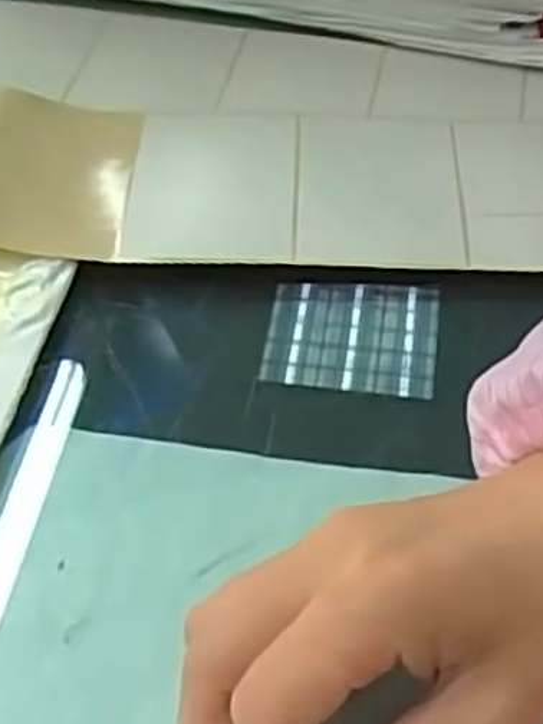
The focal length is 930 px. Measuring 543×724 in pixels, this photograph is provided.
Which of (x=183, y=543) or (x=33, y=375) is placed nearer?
(x=183, y=543)

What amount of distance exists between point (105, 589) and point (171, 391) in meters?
0.08

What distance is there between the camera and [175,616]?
283 millimetres

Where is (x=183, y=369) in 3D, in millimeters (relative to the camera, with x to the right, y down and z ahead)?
(-31, 3, 340)

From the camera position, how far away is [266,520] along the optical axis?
302 mm

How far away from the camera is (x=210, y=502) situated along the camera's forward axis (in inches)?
12.21

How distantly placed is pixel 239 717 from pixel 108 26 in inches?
14.35

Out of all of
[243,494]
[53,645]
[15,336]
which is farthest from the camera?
[15,336]

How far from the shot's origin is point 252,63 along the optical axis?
17.59 inches

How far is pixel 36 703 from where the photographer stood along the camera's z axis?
27.0 centimetres

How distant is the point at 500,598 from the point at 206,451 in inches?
5.37

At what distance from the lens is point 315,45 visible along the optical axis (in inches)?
17.91

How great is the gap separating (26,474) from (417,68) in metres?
0.27

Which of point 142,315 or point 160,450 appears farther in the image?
point 142,315

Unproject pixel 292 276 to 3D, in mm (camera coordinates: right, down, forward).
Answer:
(9, -32, 358)

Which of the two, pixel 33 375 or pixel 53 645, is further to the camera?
pixel 33 375

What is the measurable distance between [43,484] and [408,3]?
0.906 ft

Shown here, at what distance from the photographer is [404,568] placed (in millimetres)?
208

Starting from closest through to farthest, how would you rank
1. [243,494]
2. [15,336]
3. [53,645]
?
[53,645], [243,494], [15,336]

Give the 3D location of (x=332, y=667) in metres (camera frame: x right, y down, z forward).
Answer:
(0.014, 0.068, 0.205)

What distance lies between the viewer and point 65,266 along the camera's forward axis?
360 mm

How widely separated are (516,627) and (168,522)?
5.25 inches

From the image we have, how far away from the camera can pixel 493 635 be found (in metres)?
0.21
